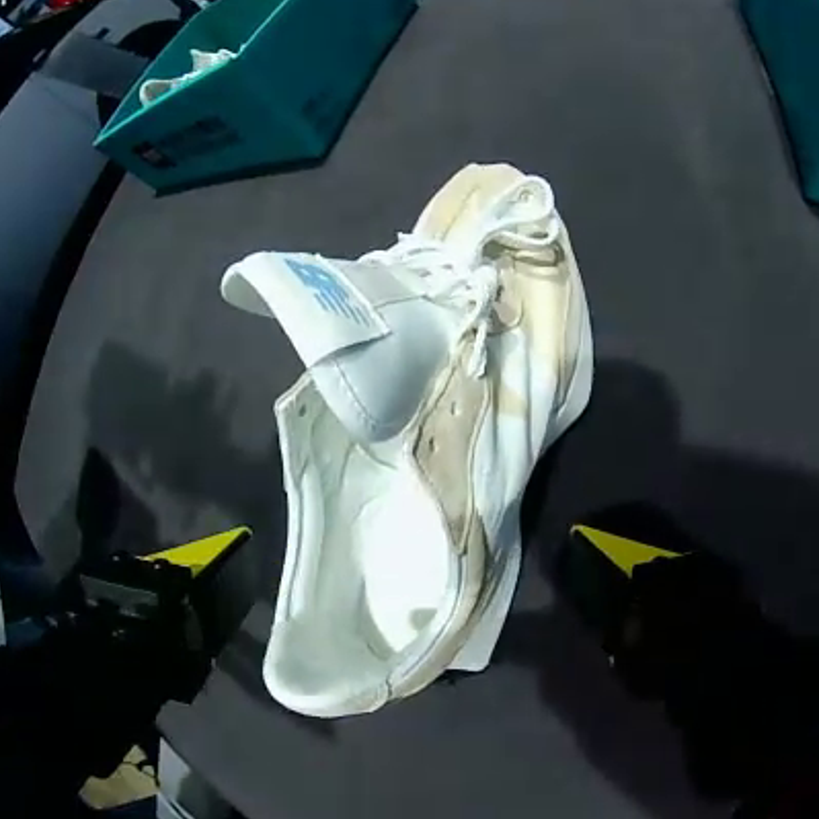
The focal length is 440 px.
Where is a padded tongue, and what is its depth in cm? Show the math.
Location: (364, 329)
Opposite edges: (285, 253), (420, 399)
Span in the image = sqrt((420 - 285)^2 + (399 - 253)^2) = 199 px
True span: about 5.7 cm
Distance = focal length * true span / span in the image = 440 * 5.7 / 199 = 12.6 cm
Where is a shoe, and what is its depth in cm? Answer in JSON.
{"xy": [446, 347], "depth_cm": 14.5}
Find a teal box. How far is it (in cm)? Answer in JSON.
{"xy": [313, 25], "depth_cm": 30.0}
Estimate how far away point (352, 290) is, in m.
0.12
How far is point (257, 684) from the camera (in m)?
0.26
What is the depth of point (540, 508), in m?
0.22
